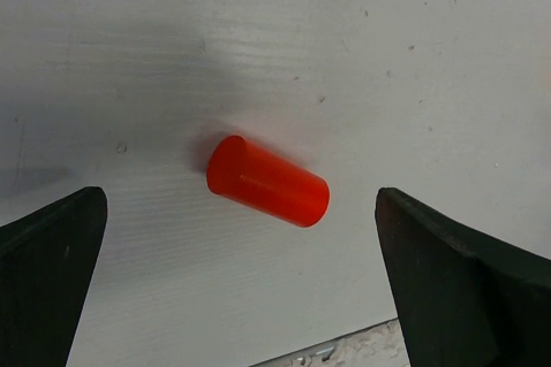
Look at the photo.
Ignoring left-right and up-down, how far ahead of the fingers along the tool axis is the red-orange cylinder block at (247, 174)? 0.9 inches from the fingertips.
